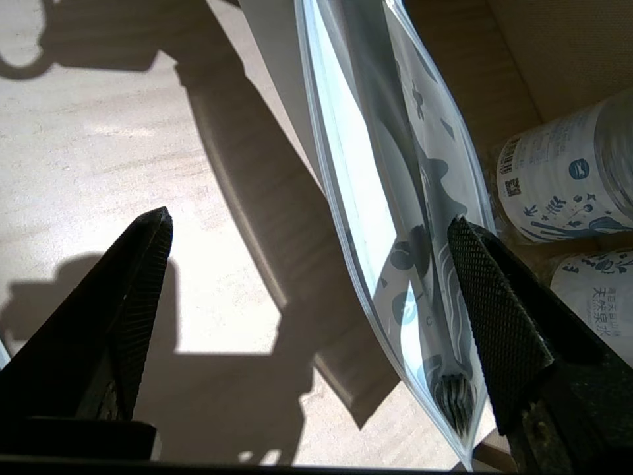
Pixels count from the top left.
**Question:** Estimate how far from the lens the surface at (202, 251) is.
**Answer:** 0.204 m

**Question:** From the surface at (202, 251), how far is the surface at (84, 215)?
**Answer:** 0.056 m

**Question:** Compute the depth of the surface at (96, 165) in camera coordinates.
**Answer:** 0.188 m

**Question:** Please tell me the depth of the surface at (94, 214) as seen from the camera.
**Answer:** 0.185 m

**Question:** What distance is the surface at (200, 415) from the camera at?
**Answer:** 0.193 m

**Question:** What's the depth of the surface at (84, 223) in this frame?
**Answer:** 0.182 m

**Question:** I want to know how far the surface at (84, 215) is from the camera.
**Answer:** 0.183 m

